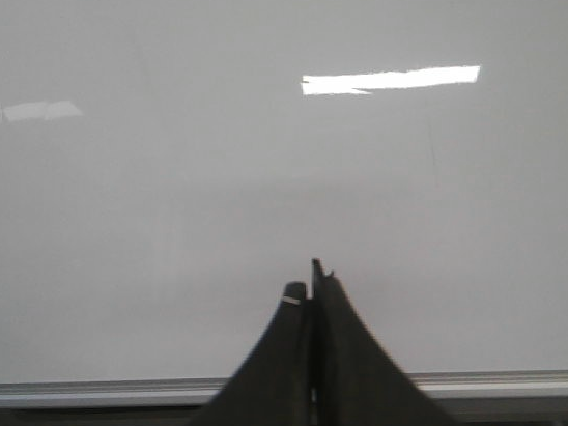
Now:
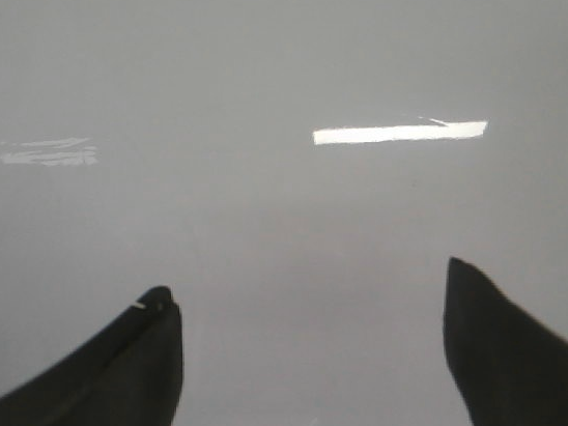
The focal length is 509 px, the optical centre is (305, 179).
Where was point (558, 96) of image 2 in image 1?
out of view
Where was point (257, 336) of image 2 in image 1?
[220, 165]
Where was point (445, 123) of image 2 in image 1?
out of view
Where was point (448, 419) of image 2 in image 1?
[437, 252]
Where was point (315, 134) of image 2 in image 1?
out of view
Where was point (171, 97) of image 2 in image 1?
out of view
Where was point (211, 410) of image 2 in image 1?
[171, 253]
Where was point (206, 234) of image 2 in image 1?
[155, 46]
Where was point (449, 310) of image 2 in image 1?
on the gripper
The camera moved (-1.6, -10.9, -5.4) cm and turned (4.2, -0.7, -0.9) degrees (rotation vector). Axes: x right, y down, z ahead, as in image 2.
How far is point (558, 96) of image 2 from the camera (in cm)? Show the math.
In image 1: out of view, so can't triangulate
Depth by eye ≈ 37.8 cm
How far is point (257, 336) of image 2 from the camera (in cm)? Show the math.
In image 1: (220, 165)
Lens distortion: small
Corrected for the turn = (220, 165) rotated by (-4.2, 0.7, 0.9) degrees = (226, 201)
Disparity in y = 201 - 336 = -135 px
Pixels from centre = 201 - 179 = 22 px
Depth = (focal length · move down - pixels from centre · move ahead) / disparity = (509 · (-10.9) - 22 · (-5.4)) / (-135) = (-5548.1 - (-118.8)) / (-135) = -5429.3 / (-135) = 40.2 cm
